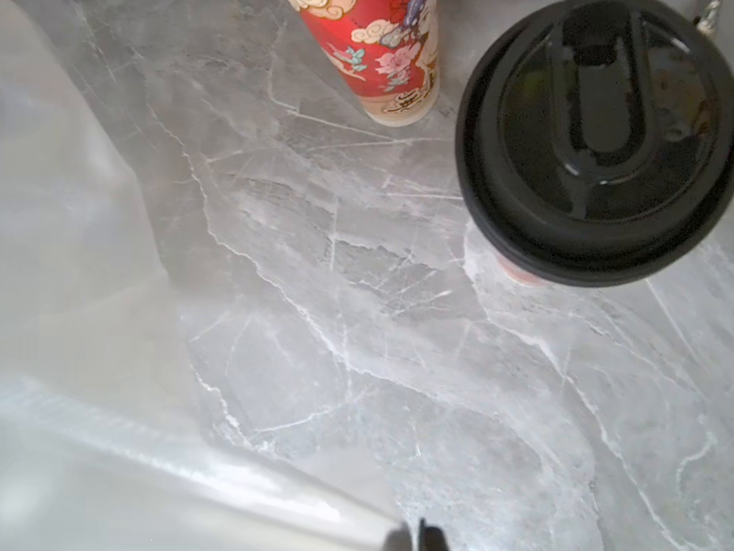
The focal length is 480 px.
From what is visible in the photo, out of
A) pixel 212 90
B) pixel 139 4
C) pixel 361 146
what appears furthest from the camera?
pixel 139 4

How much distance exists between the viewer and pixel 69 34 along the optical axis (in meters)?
0.42

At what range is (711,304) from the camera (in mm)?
286

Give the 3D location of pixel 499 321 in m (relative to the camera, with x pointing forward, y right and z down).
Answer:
(0.315, 0.089, 0.029)

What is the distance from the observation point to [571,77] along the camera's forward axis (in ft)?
0.47

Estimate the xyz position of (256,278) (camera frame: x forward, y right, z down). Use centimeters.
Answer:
(35.9, -7.9, 0.2)

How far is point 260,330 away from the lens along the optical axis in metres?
0.35

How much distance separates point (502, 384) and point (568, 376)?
0.04 meters

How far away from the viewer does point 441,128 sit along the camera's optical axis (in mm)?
340

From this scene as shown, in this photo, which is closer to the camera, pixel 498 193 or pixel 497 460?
pixel 498 193

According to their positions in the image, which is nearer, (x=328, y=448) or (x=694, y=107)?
(x=694, y=107)

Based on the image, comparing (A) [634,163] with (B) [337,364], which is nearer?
(A) [634,163]

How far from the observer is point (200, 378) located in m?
0.36

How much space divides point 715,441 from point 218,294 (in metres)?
0.34

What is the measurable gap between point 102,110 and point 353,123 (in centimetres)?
21.0

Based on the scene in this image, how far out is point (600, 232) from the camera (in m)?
0.14

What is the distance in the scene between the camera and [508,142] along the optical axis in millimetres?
149

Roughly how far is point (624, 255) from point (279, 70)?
30.5cm

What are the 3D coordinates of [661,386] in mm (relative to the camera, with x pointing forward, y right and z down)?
(287, 184, 65)

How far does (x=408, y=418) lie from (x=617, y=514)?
0.14 meters

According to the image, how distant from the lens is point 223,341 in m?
0.36

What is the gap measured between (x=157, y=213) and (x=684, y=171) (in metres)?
0.36

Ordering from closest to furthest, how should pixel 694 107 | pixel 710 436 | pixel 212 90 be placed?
pixel 694 107 < pixel 710 436 < pixel 212 90
